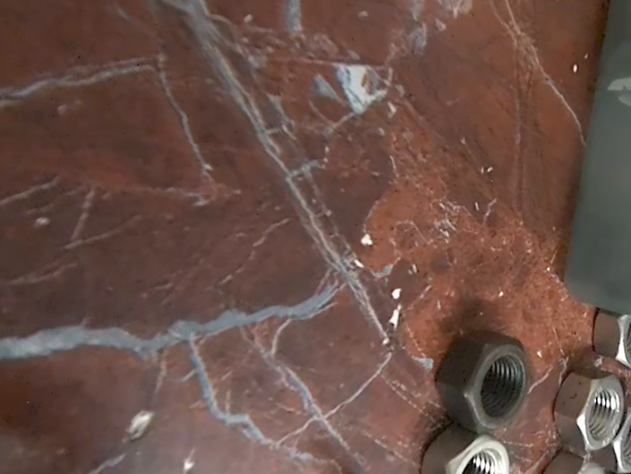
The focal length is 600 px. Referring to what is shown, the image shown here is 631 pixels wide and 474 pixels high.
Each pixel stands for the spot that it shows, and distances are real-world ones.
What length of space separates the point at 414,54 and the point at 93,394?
9.6 cm

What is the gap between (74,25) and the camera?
0.12 m

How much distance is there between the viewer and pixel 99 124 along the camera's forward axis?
122 millimetres

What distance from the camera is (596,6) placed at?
17.9 centimetres

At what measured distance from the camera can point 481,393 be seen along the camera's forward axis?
15.9cm

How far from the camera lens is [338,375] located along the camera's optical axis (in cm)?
14.8

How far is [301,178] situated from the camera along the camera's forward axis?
0.14 m

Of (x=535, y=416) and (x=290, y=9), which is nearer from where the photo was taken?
(x=290, y=9)

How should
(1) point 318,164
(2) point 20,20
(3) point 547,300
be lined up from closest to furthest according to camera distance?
(2) point 20,20
(1) point 318,164
(3) point 547,300

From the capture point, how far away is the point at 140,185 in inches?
4.95

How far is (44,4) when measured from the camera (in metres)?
0.12

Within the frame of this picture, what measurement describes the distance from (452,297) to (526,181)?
4.1 centimetres

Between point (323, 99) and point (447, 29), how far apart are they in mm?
39

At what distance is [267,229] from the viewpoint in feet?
0.45

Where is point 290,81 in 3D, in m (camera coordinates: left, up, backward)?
(0.004, 0.030, -0.137)

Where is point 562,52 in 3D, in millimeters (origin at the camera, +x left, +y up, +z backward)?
(-73, 53, -174)

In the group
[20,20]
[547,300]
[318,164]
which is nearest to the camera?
[20,20]

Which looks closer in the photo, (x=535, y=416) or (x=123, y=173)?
(x=123, y=173)

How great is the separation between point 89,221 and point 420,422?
0.09 meters

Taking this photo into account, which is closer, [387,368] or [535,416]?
[387,368]

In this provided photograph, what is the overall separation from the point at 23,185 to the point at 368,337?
7.3 cm

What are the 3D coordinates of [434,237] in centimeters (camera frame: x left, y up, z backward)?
(-3.1, 0.0, -15.8)

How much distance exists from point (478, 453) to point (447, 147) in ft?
0.27
